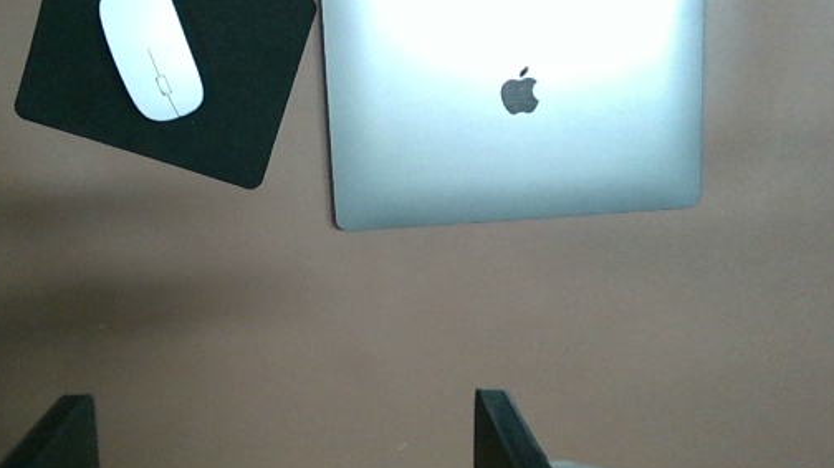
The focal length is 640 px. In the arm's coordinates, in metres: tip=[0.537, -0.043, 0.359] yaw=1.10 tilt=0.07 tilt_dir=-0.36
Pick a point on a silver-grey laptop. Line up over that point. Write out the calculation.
Silver-grey laptop: pixel (507, 86)
Spot straight below the gripper: (313, 170)
Error right in the picture: about 0.155 m
Error up in the picture: about 0.066 m
Picture right, in the arm's axes = (cos(yaw), sin(yaw)) = (cos(1.10), sin(1.10)) = (0.454, 0.891)
Picture up, in the arm's axes = (-sin(yaw), cos(yaw)) = (-0.891, 0.454)
Move = error right * picture right + error up * picture up = 0.155 * (0.454, 0.891) + 0.066 * (-0.891, 0.454) = (0.012, 0.168) m
Target = tip + move = (0.537, -0.043) + (0.012, 0.168) = (0.549, 0.125) m
Length of the move = sqrt(0.012^2 + 0.168^2) = 0.168 m
Already lined up (within 0.02 m)? 0.168 >= 0.02, so no
